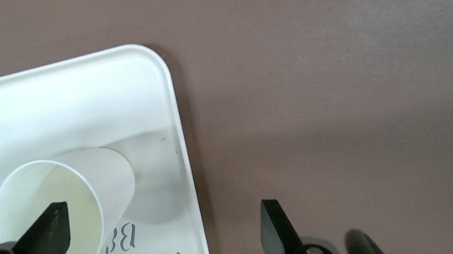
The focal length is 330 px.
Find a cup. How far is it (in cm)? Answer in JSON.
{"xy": [93, 178], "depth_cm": 19.8}
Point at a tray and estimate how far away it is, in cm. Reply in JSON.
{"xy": [110, 98], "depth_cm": 27.4}
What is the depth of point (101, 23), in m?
0.28
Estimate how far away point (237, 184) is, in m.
0.26
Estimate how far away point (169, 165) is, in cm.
26.4
